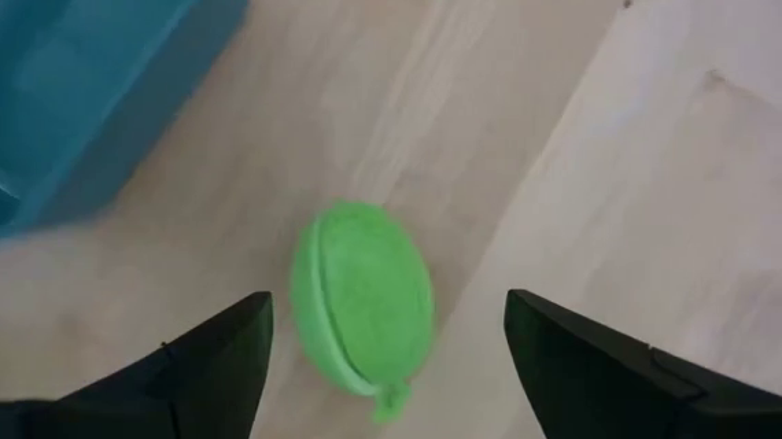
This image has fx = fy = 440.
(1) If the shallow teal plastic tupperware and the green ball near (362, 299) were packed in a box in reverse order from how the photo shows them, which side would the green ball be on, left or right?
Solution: Left
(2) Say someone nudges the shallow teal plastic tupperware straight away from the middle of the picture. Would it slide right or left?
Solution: Left
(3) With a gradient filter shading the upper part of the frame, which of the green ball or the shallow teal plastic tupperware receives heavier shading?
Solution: The shallow teal plastic tupperware
